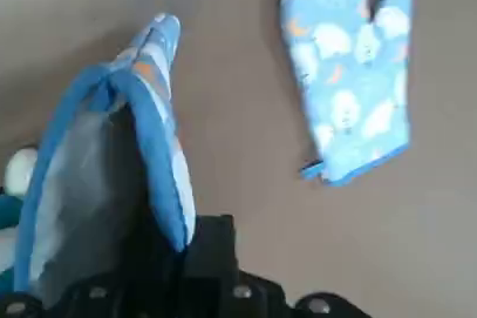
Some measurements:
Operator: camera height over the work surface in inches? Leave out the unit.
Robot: 16.6
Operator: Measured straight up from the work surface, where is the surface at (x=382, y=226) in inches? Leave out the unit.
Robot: 0.0
